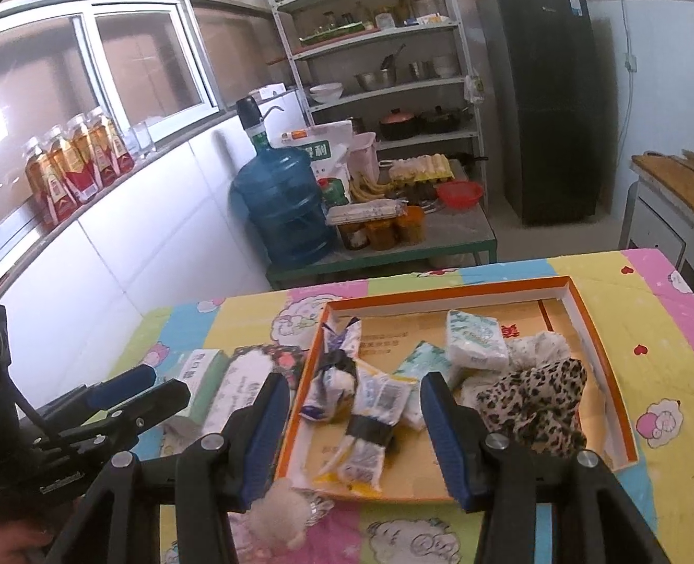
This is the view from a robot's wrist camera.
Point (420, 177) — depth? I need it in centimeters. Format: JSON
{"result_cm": 133.9}
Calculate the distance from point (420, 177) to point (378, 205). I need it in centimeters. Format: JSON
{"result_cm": 42.5}
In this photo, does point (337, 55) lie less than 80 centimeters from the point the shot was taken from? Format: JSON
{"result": false}
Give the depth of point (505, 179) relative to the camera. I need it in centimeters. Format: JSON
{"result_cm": 197.8}
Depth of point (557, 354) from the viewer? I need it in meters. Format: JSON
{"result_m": 0.232}
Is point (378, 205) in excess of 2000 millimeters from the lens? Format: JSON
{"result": false}
